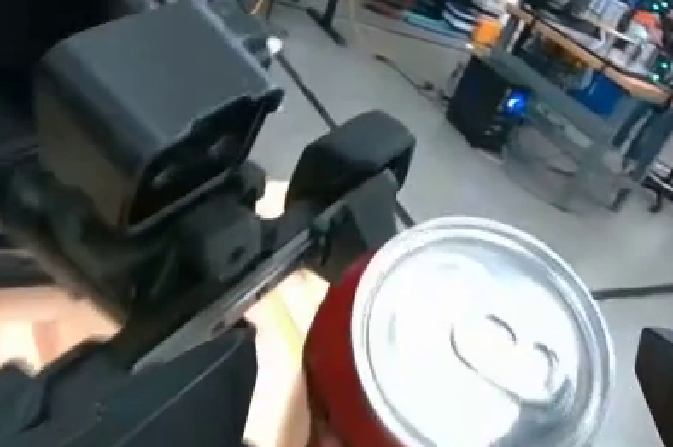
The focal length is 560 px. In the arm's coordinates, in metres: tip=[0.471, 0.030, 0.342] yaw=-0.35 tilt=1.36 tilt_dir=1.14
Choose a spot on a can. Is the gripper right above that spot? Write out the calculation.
Can: pixel (462, 360)
Going straight down, the gripper lands at: (460, 355)
Gap right in the picture: about -0.002 m
Gap up in the picture: about -0.007 m
Picture right, in the arm's axes = (cos(yaw), sin(yaw)) = (cos(-0.35), sin(-0.35)) = (0.939, -0.343)
Picture up, in the arm's axes = (-sin(yaw), cos(yaw)) = (0.343, 0.939)
Move = gap right * picture right + gap up * picture up = -0.002 * (0.939, -0.343) + (-0.007) * (0.343, 0.939) = (-0.004, -0.006) m
New position = tip + move = (0.471, 0.030) + (-0.004, -0.006) = (0.467, 0.024) m
Length of the move = sqrt((-0.004)^2 + (-0.006)^2) = 0.007 m
Lined up (within 0.02 m)? 0.007 < 0.02, so yes
